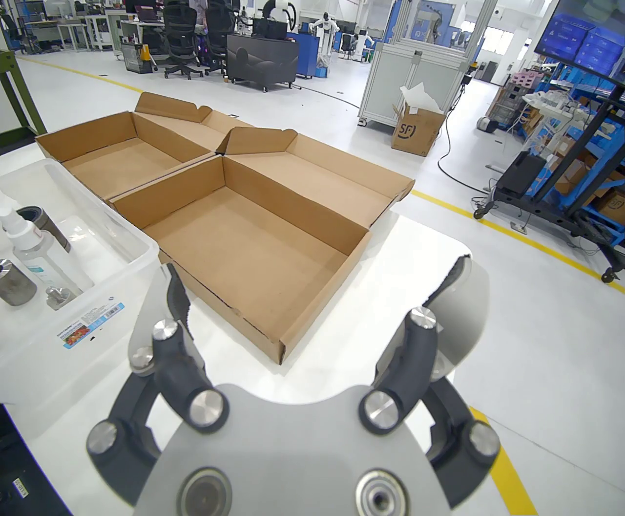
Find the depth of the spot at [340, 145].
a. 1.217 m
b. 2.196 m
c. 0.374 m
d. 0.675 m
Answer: b.
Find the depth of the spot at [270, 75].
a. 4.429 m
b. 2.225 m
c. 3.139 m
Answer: c.
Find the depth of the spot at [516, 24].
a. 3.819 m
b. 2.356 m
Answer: a.
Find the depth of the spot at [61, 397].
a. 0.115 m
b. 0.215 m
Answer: b.
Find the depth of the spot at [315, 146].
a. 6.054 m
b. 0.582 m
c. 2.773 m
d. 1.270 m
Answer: b.
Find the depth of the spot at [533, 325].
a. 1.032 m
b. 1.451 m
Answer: a.
